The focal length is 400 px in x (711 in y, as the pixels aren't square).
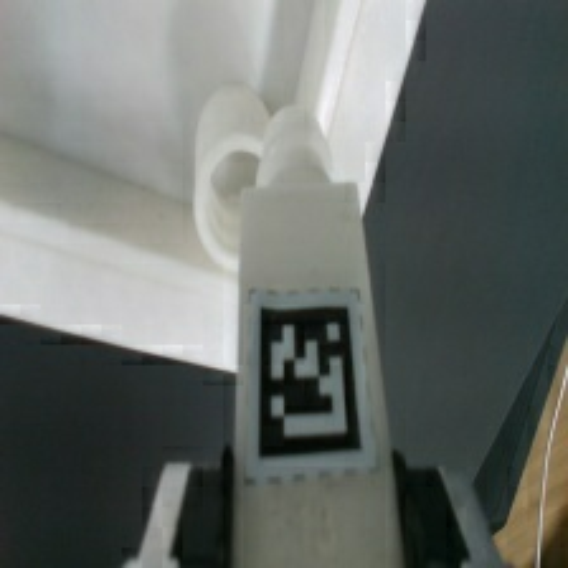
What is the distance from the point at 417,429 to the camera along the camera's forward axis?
248 millimetres

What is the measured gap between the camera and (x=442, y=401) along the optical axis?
244mm

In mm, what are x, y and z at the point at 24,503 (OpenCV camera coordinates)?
(-142, 68, 216)

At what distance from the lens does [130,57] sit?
146 mm

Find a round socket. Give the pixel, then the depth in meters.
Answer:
[234, 166], 0.162 meters

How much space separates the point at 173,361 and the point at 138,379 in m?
0.02

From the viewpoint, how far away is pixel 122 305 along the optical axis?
0.496ft

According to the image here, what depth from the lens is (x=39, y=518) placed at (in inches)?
8.72

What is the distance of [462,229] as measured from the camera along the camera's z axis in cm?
20.1

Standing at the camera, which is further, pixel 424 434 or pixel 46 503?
pixel 424 434

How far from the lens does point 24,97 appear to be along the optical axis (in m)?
0.14

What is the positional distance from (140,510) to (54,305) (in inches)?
4.36

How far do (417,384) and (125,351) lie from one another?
0.523 ft

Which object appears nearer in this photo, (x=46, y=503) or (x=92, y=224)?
(x=92, y=224)

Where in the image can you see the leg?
(310, 330)

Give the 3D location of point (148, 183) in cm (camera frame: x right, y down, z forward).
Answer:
(-5.7, -2.2, 16.4)

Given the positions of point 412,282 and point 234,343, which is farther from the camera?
point 412,282

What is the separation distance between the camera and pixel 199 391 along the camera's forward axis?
0.684 feet

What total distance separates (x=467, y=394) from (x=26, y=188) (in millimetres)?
233
